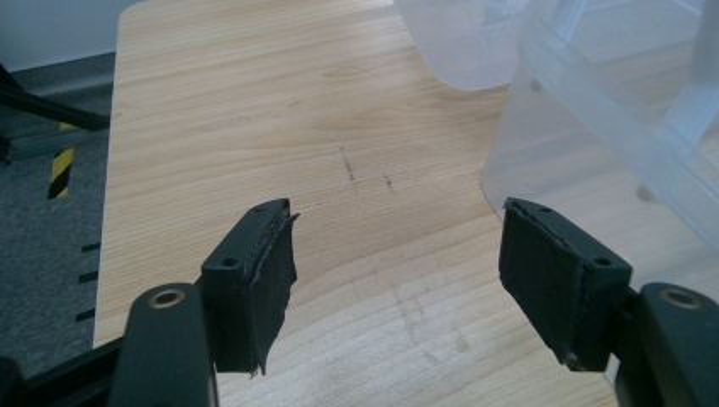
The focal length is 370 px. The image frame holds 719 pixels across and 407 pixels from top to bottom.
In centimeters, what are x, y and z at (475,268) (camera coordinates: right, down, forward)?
(6.1, 3.5, 19.4)

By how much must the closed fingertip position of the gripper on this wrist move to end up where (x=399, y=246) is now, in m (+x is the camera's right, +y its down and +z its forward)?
(0.012, 0.017, 0.090)

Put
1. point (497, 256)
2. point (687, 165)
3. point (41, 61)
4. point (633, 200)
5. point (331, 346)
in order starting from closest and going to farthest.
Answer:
point (687, 165) < point (633, 200) < point (331, 346) < point (497, 256) < point (41, 61)

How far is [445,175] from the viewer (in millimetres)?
232

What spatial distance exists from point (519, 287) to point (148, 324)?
8.2cm

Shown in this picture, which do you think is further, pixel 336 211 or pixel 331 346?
pixel 336 211

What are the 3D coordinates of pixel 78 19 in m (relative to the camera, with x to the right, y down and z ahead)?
(-0.869, -0.567, 1.128)

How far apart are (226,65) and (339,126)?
0.122m

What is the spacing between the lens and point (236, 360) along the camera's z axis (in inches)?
2.87

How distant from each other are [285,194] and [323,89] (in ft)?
0.333

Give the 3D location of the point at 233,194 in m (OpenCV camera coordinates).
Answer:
(-0.079, -0.005, 0.227)

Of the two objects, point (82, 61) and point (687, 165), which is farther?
point (82, 61)

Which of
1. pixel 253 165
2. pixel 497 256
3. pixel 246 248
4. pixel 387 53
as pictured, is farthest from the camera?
pixel 387 53

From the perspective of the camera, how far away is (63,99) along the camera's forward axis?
1.208m

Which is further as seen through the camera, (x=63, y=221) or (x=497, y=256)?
(x=63, y=221)

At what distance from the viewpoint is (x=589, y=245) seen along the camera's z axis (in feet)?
0.245

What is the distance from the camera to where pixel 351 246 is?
0.204 meters

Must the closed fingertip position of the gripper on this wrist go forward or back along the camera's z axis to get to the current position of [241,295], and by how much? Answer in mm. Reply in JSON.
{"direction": "back", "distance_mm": 44}

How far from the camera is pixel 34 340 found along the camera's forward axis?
763 mm

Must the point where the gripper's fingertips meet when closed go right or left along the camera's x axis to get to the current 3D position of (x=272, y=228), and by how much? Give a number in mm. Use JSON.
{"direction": "left", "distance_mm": 30}

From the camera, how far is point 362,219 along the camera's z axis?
0.703 feet

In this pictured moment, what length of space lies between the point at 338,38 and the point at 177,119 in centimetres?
15.2

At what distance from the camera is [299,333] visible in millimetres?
178

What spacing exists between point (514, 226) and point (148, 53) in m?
0.340

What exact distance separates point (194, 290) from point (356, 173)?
17.2cm

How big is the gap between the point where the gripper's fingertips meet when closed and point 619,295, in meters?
0.060

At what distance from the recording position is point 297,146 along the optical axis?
24.9 cm
